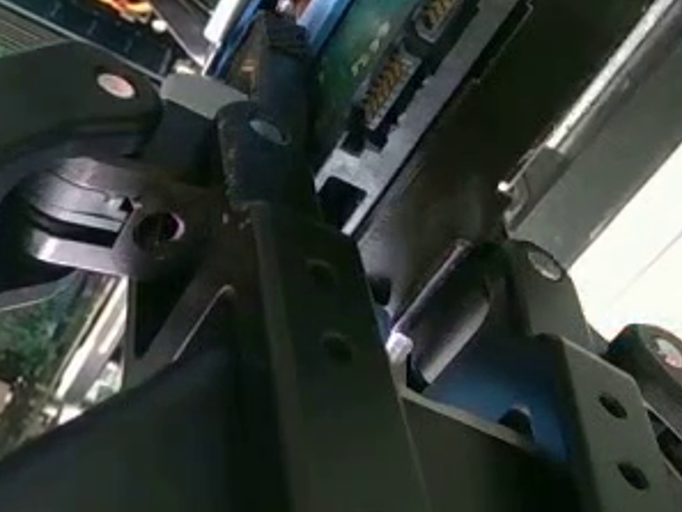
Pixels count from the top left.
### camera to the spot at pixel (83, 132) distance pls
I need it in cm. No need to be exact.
Looks like 10 cm.

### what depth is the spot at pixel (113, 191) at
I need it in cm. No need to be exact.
The spot at pixel (113, 191) sits about 11 cm away.

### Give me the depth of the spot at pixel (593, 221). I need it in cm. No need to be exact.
I'd estimate 22 cm.

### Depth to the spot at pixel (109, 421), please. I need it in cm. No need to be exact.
It's 7 cm away.

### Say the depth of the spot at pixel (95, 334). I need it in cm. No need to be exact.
36 cm.

